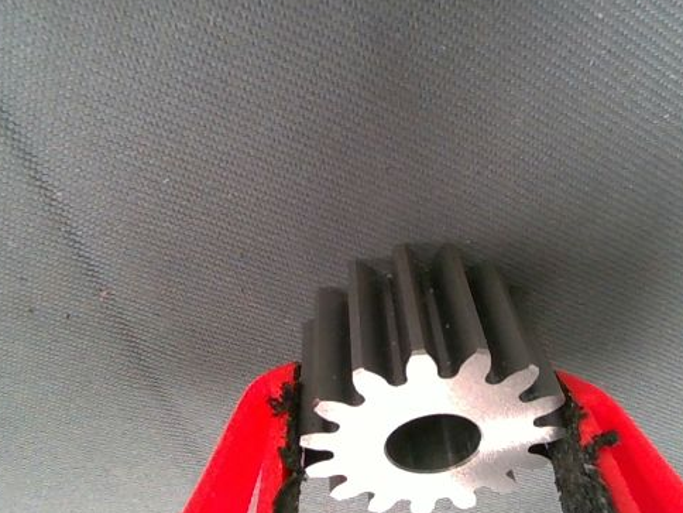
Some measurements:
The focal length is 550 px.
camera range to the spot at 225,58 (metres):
0.072
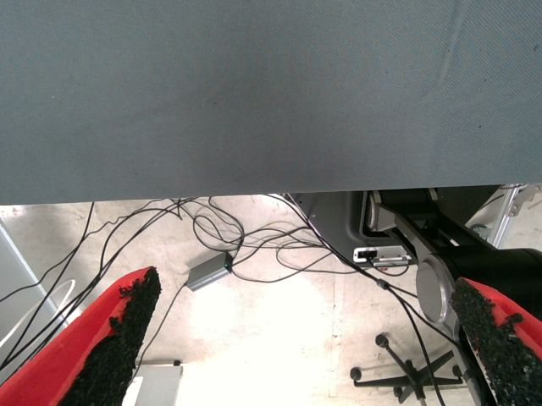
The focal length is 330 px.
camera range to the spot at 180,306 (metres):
1.619
